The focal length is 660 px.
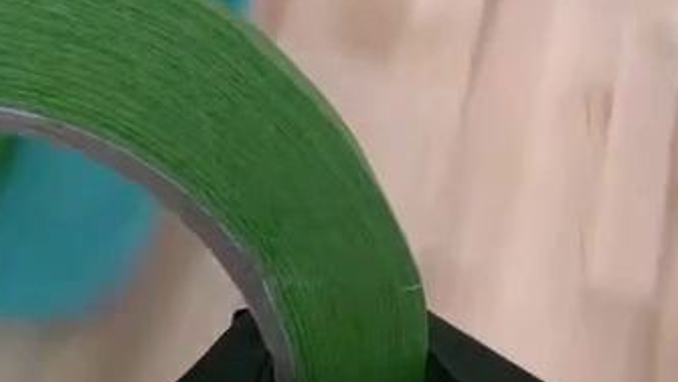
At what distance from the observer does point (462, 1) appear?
0.427 m

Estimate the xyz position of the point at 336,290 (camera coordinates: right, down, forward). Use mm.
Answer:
(0, 13, 85)

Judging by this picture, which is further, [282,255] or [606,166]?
[606,166]

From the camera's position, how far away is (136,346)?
0.298 metres

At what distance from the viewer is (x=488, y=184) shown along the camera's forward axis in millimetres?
380

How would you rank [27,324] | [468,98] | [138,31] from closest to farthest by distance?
[138,31]
[27,324]
[468,98]

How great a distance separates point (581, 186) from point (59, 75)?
0.365 m

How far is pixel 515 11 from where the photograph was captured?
43.4 centimetres

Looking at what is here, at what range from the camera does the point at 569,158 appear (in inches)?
15.79

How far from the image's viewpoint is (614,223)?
0.392 m

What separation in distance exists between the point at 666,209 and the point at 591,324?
94 mm

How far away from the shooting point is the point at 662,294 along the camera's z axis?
1.253 feet

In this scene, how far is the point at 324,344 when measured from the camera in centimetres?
8.6

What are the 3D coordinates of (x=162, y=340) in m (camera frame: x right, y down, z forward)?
(-0.084, 0.071, 0.303)

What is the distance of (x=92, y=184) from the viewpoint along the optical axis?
321mm

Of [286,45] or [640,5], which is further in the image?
[640,5]

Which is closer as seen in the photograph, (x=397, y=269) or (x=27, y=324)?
(x=397, y=269)

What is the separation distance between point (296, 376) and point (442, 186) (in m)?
0.294

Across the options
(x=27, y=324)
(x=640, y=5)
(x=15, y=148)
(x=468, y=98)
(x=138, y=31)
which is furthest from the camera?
(x=640, y=5)

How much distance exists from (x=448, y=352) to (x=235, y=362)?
28 mm

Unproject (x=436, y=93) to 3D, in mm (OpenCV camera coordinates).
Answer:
(56, -56, 395)

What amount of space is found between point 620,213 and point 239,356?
1.175ft

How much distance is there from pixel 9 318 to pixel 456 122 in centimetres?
26.2
